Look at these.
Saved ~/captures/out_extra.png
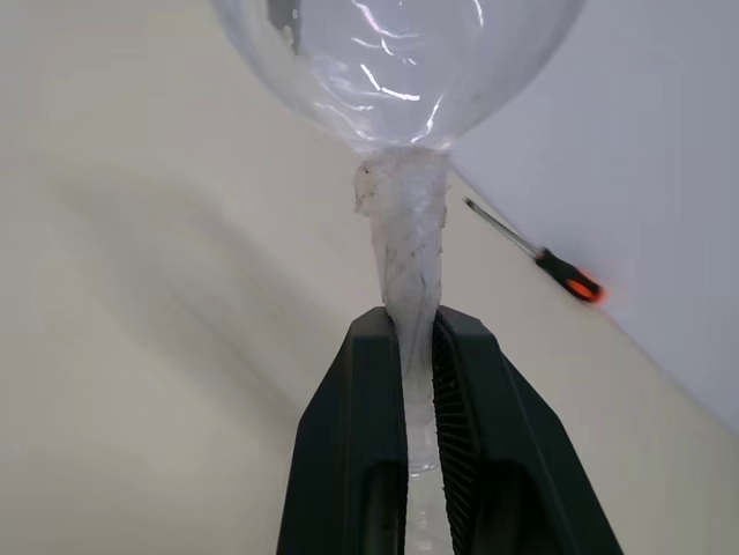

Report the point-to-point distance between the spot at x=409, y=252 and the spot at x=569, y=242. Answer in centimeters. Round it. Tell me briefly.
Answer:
They're about 41 cm apart.
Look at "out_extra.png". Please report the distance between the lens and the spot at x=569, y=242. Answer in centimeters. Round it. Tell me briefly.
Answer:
Maybe 44 cm.
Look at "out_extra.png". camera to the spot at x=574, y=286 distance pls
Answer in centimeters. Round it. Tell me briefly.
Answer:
Looks like 43 cm.
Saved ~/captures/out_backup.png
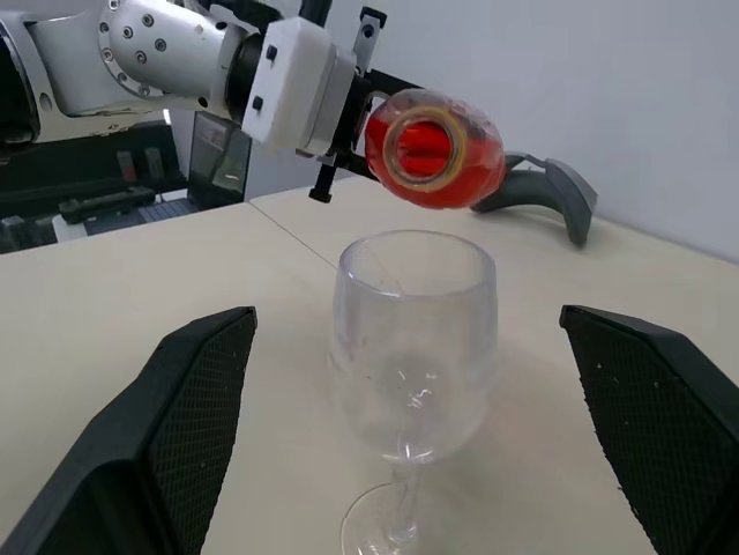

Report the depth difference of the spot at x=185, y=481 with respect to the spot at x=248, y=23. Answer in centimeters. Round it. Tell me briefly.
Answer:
Approximately -17 cm.
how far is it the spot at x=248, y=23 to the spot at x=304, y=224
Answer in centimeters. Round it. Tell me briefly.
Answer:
Straight line: 38 cm.
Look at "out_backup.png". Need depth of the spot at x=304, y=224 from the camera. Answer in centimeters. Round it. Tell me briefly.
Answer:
I'd say 61 cm.
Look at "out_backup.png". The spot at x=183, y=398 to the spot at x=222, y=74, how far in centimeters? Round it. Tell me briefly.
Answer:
Looks like 20 cm.
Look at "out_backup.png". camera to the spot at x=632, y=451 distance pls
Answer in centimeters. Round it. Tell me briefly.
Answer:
The depth is 8 cm.
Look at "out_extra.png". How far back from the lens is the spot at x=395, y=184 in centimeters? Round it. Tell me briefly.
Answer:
The camera is 8 cm from the spot at x=395, y=184.
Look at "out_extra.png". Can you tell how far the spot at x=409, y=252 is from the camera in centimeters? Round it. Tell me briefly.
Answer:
8 cm from the camera.
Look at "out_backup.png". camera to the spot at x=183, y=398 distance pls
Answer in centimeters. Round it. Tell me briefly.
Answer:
Depth: 7 cm.
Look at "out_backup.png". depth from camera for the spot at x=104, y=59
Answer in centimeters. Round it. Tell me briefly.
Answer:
Somewhere near 22 cm.
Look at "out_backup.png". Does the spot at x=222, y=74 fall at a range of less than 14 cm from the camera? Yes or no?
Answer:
No
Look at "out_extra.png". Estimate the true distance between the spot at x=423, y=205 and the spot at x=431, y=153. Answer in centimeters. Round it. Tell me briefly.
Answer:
1 cm
